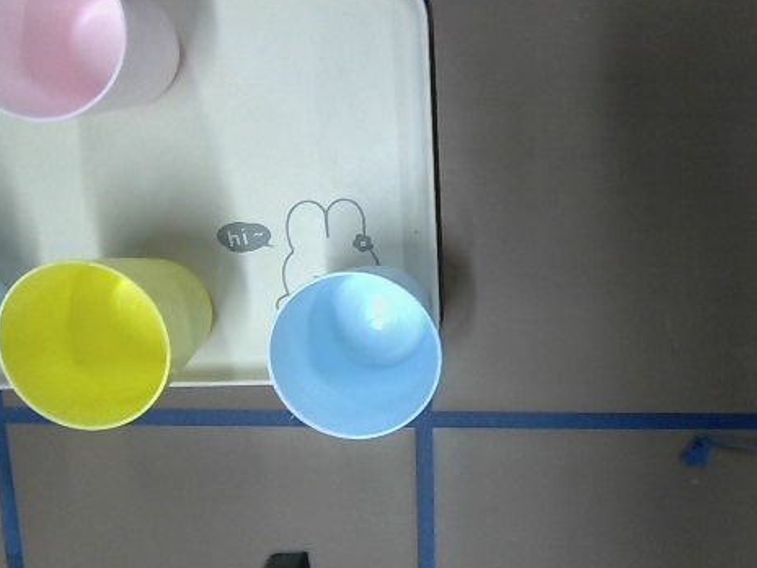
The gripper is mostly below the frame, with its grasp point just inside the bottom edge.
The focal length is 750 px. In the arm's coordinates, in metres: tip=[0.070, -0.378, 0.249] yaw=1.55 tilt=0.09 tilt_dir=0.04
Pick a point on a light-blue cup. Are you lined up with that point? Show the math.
Light-blue cup: at (353, 341)
Where the gripper would land: (510, 310)
Gap right in the image ≈ -0.087 m
Gap up in the image ≈ -0.015 m
Image right, in the arm's axes = (cos(yaw), sin(yaw)) = (cos(1.55), sin(1.55)) = (0.021, 1.000)
Image up, in the arm's axes = (-sin(yaw), cos(yaw)) = (-1.000, 0.021)
Move = gap right × image right + gap up × image up = -0.087 × (0.021, 1.000) + (-0.015) × (-1.000, 0.021) = (0.013, -0.087) m
New position = tip + move = (0.070, -0.378) + (0.013, -0.087) = (0.083, -0.465) m
Length of the move = √(0.013² + (-0.087)²) = 0.088 m
Lined up (within 0.02 m)? 0.088 ≥ 0.02, so no
